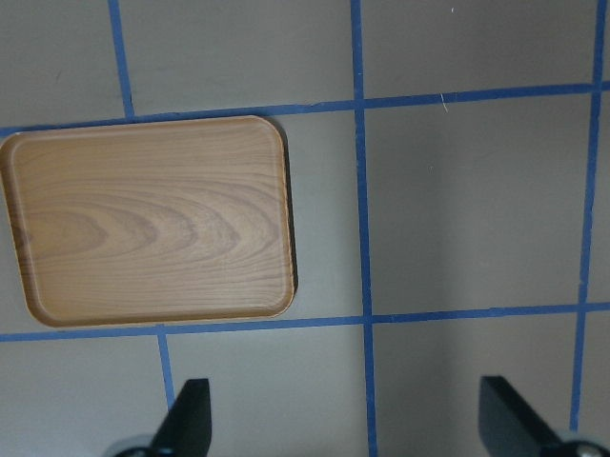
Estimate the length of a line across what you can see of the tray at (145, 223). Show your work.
Actual size ≈ 30.9 cm
Edges: (13, 233), (288, 214)
Size in pixels = √((288 - 13)² + (233 - 214)²) = 276 px
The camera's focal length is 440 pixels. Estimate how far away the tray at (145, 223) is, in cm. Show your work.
Depth = focal length × actual size / size in pixels = 440 × 30.9 / 276 = 49.3 cm
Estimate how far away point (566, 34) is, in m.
0.436
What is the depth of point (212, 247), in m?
0.491
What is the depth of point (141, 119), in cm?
46.6
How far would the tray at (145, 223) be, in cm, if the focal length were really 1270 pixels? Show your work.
Depth = focal length × actual size / size in pixels = 1270 × 30.9 / 276 = 142.2 cm
